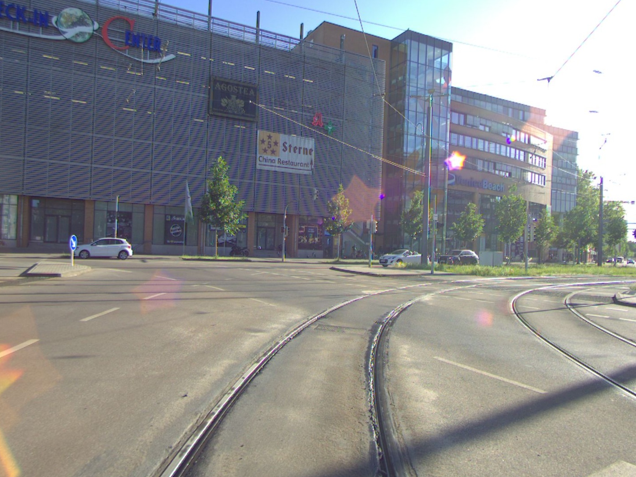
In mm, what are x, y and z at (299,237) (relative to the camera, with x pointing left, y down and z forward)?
(2172, -106, 50102)

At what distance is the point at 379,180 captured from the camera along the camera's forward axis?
6203 centimetres

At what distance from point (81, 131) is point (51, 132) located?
247cm

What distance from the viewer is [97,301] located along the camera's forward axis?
8.15 metres

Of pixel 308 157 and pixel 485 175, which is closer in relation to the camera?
pixel 308 157

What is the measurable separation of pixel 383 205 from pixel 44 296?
5646 cm

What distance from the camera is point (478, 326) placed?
8.46m

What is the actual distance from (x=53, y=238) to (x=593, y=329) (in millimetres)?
42879

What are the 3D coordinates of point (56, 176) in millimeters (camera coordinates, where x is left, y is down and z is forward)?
(23255, -5313, 37188)

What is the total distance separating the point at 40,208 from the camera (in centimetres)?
3891

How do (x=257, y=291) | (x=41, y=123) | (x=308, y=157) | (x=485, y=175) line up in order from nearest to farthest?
(x=257, y=291) → (x=41, y=123) → (x=308, y=157) → (x=485, y=175)

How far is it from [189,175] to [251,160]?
6.85 metres

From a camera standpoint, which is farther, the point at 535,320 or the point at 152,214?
the point at 152,214

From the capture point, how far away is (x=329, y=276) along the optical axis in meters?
19.1

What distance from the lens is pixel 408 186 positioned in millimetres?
62156

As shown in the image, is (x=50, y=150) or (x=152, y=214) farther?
(x=152, y=214)

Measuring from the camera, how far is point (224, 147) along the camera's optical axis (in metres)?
44.9

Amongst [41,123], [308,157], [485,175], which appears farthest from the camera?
[485,175]

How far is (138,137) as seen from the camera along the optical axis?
133 feet

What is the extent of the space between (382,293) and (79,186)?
3475 cm

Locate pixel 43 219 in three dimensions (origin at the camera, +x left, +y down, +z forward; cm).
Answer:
(2560, -167, 3898)

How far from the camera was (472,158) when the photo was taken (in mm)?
71338

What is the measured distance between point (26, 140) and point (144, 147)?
987 cm
